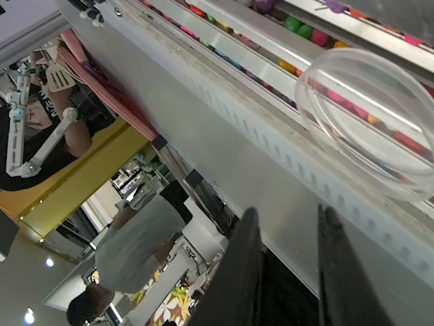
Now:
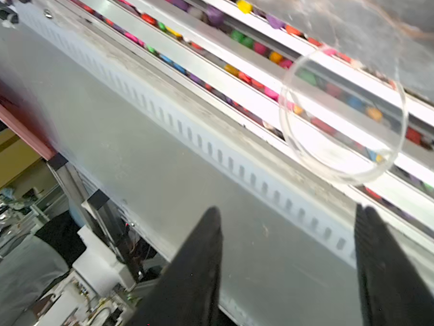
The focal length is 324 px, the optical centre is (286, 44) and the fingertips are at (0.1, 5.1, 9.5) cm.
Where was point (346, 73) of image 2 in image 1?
out of view
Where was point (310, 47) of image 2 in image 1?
[388, 35]
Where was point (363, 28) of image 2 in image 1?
out of view
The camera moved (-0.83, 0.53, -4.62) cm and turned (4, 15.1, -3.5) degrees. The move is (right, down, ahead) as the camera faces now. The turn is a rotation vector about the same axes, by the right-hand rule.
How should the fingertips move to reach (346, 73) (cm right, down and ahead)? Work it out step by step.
Match in image 1: out of view, so can't triangulate
Depth: about 16.1 cm
Right of the camera = (x - centre x) * depth / focal length = (346 - 286) * 16.1 / 324 = 3.0 cm
Down from the camera = (y - centre y) * depth / focal length = (73 - 44) * 16.1 / 324 = 1.4 cm
Offset = (right, down, depth) - fingertips = (3.0, 1.4, 16.1) - (0.1, 5.1, 9.5) = (2.9, -3.7, 6.6) cm
Is that point where the fingertips would close? no
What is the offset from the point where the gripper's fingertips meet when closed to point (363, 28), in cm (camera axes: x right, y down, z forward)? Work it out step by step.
Match in image 1: out of view, so can't triangulate
Depth: about 13.2 cm
Right of the camera = (x - centre x) * depth / focal length = (363 - 286) * 13.2 / 324 = 3.1 cm
Down from the camera = (y - centre y) * depth / focal length = (28 - 44) * 13.2 / 324 = -0.7 cm
Offset = (right, down, depth) - fingertips = (3.1, -0.7, 13.2) - (0.1, 5.1, 9.5) = (3.0, -5.8, 3.7) cm
Is that point where the fingertips would close? no
